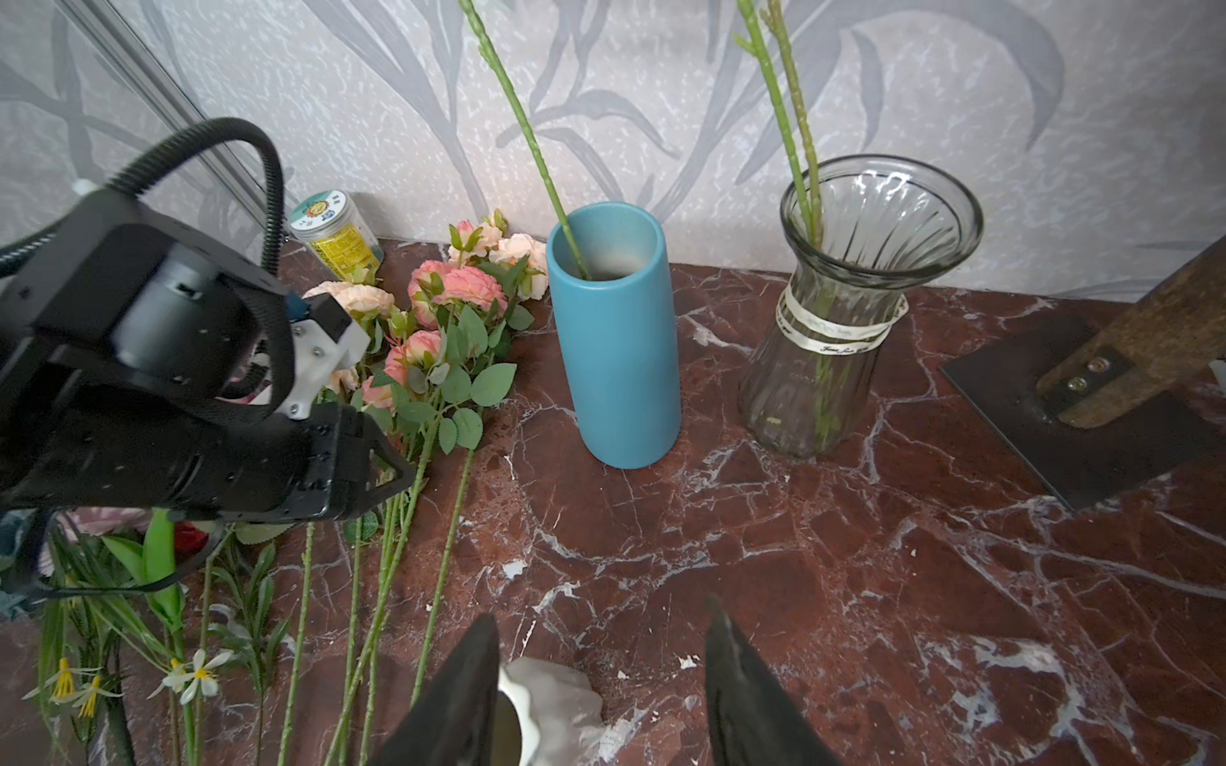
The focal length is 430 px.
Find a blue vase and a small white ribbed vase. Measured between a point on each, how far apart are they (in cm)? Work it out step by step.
Blue vase: pixel (617, 330), depth ≈ 25.8 cm
Small white ribbed vase: pixel (550, 697), depth ≈ 19.6 cm
Difference across the image ≈ 16.6 cm
Depth difference = 25.8 - 19.6 = 6.2 cm
Distance = sqrt(difference across the image^2 + depth difference^2) = sqrt(16.6^2 + 6.2^2) = 17.7 cm
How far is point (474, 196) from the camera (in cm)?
58.2
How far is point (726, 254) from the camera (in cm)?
53.7
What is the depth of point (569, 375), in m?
0.331
